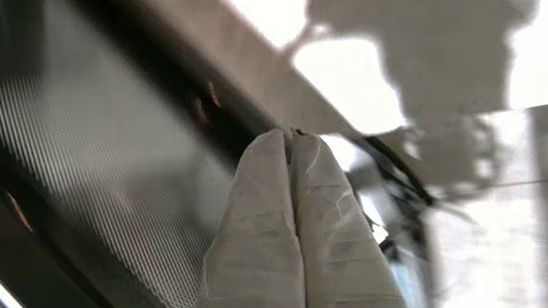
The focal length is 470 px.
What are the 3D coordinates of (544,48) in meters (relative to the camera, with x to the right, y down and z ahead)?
(0.179, -0.070, 0.323)

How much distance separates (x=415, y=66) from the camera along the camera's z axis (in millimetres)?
346

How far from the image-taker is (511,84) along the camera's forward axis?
335 mm

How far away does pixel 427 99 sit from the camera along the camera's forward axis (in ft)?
1.154

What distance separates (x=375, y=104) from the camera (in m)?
0.362

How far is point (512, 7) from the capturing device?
0.319 metres

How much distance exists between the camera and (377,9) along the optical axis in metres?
0.339

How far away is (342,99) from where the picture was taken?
1.208ft

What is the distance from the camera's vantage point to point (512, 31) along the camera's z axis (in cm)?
32.3

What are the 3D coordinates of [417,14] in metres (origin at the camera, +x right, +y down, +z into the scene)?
(0.099, -0.097, 0.334)

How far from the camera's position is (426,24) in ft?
1.098

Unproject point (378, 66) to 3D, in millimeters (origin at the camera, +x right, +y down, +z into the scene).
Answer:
(76, -64, 352)
